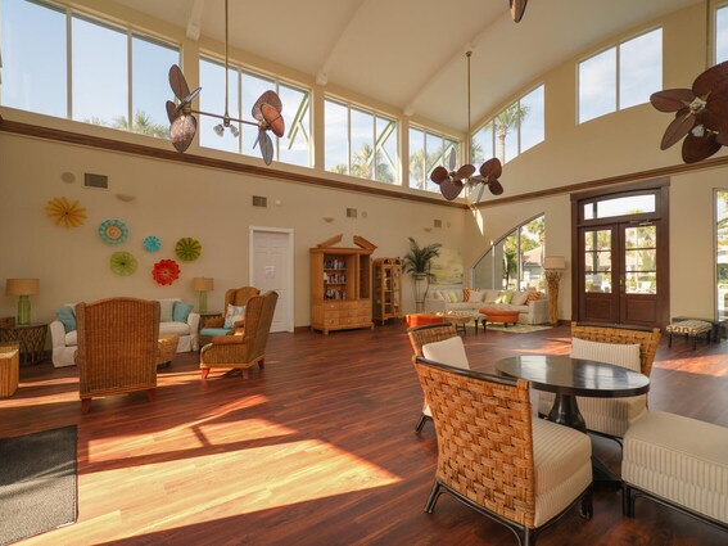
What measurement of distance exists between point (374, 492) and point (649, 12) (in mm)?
10492

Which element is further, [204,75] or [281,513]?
[204,75]

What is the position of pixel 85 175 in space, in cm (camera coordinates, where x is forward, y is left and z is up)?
(631, 449, 157)

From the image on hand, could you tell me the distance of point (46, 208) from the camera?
236 inches

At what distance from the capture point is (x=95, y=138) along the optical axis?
633 cm

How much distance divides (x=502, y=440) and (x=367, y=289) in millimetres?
7723

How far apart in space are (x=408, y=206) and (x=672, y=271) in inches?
242

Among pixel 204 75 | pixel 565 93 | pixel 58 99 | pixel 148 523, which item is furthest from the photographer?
pixel 565 93

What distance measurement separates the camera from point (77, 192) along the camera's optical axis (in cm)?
626

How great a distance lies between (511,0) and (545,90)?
904 cm

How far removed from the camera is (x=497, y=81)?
10.2 meters

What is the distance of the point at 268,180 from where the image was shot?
8.24 meters

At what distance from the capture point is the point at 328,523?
2008 mm

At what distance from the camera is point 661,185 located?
805cm

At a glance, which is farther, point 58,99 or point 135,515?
point 58,99

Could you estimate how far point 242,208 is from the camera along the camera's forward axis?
7.88 m

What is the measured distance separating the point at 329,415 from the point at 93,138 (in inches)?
237

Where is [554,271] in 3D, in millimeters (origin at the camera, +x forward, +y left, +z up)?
(9569, -4725, 31)

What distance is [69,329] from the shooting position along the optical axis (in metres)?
5.53

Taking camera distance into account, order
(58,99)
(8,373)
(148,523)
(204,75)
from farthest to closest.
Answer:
(204,75)
(58,99)
(8,373)
(148,523)

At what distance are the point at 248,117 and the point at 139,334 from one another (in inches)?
226

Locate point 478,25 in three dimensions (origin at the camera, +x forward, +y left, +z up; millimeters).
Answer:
(8222, -2437, 5276)

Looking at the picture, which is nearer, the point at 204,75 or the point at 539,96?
the point at 204,75
